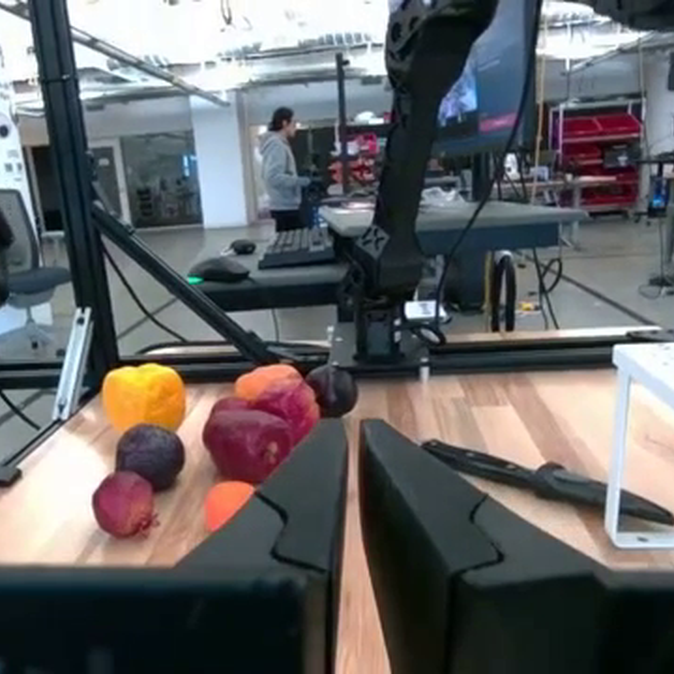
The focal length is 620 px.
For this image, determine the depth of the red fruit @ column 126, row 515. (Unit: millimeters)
443 millimeters
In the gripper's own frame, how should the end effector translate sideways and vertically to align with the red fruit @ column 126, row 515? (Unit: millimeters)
left by 133 millimeters; down by 218 millimeters
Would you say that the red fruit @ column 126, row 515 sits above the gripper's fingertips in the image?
no
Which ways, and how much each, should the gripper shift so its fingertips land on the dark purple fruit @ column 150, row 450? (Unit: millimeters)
left by 130 millimeters; down by 205 millimeters; forward by 346 millimeters
